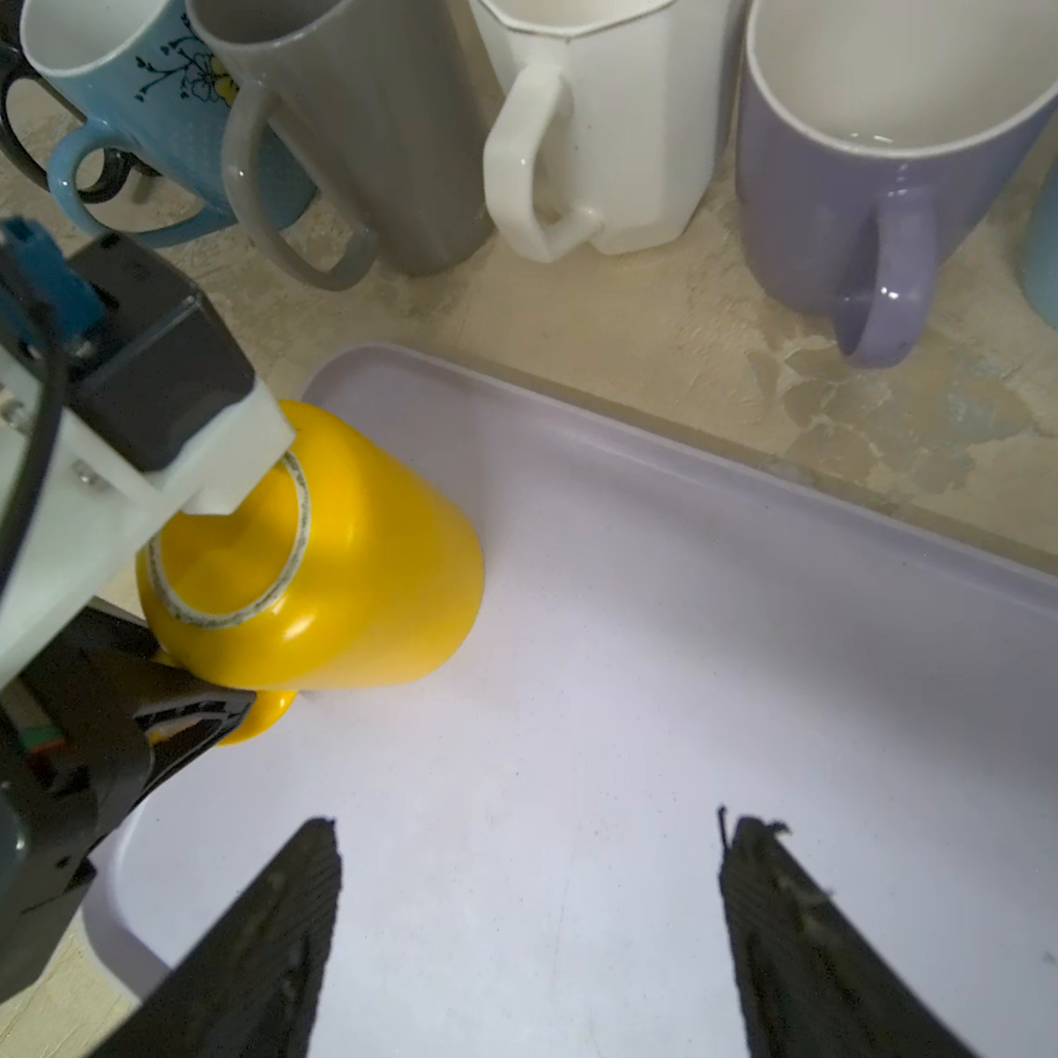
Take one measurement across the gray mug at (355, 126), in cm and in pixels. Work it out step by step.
Real size ~ 9.7 cm
Opposite edges: (223, 155), (474, 101)
Size in the image = sqrt((474 - 223)**2 + (155 - 101)**2) = 257 px
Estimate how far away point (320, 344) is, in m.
0.296
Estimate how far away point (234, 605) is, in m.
0.151
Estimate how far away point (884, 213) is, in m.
0.164
